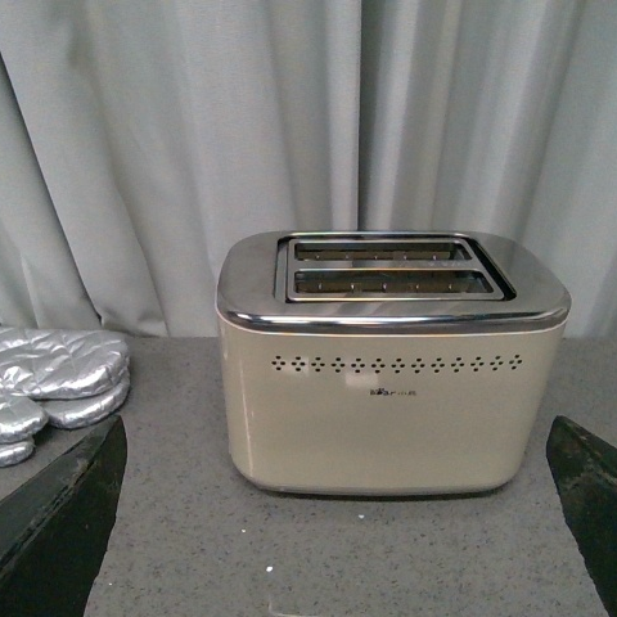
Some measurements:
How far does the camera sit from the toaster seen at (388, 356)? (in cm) Roughly 33.7 cm from the viewpoint.
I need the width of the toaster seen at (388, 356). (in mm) Just about 229 mm.
